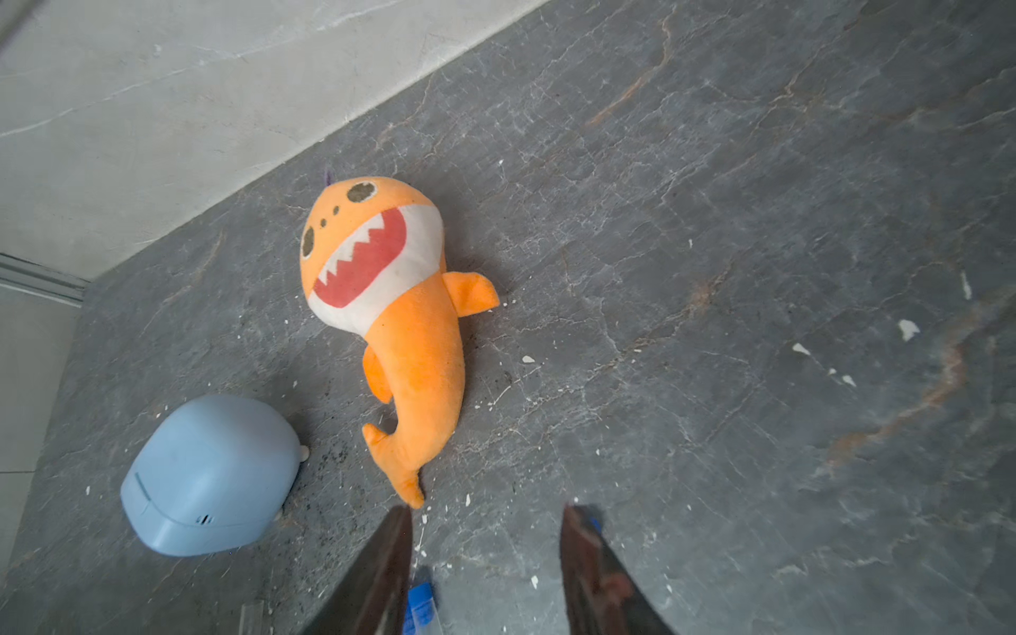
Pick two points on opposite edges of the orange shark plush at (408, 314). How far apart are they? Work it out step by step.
Physical size ≈ 18.1 cm
Edges: (353, 179), (455, 426)
Size in the image = √((455 − 353)² + (426 − 179)²) = 267 px
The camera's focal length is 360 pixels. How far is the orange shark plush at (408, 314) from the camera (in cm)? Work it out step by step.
Depth = focal length × physical size / size in the image = 360 × 18.1 / 267 = 24.4 cm
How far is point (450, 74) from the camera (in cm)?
39.3
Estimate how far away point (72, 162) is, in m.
0.451
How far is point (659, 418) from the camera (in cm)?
22.0
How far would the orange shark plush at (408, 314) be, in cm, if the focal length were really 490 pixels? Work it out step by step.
Depth = focal length × physical size / size in the image = 490 × 18.1 / 267 = 33.2 cm
